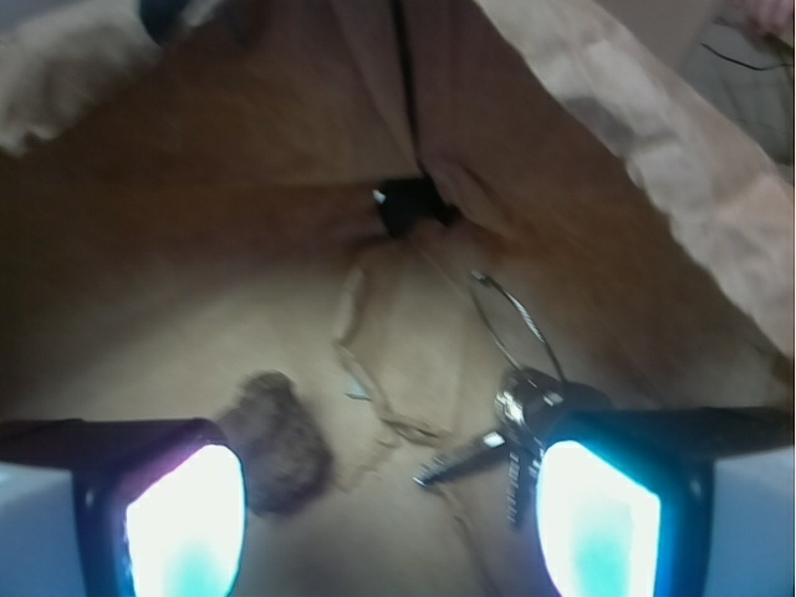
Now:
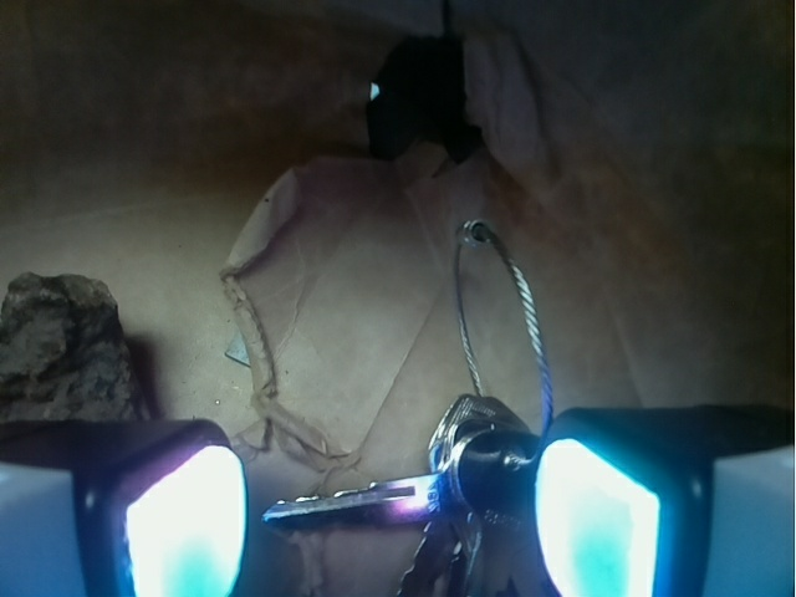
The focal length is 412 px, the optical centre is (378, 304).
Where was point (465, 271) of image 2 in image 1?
[478, 292]
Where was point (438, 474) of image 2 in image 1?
[510, 422]
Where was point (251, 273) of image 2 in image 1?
[353, 338]
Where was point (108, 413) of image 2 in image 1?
[310, 446]
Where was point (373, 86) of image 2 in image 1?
[375, 192]
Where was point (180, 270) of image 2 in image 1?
[300, 353]
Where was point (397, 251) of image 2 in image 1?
[430, 294]
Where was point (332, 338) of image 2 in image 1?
[411, 364]
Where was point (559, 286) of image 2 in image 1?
[541, 283]
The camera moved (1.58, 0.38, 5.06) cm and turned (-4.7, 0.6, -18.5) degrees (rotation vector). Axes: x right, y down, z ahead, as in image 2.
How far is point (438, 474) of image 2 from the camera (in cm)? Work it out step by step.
Same point in image 1: (510, 422)
Lens distortion: small
Without the rotation = (510, 422) rotated by (4.7, -0.6, 18.5) degrees = (465, 420)
Parallax in y = 420 - 474 = -54 px
Pixels from centre = 420 - 304 = 116 px
Depth = (focal length × move down - pixels from centre × move ahead) / parallax = (412 × 0.38 - 116 × 5.06) / (-54) = (156.56 - 586.96) / (-54) = -430.4 / (-54) = 8.0 cm
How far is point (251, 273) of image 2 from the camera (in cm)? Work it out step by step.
Same point in image 1: (353, 338)
Lens distortion: small
Without the rotation = (353, 338) rotated by (4.7, -0.6, 18.5) degrees = (345, 294)
Parallax in x = 345 - 251 = 94 px
Pixels from centre = 345 - 378 = -33 px
Depth = (focal length × move right - pixels from centre × move ahead) / parallax = (412 × 1.58 - (-33) × 5.06) / 94 = (650.96 - (-166.98)) / 94 = 817.94 / 94 = 8.7 cm
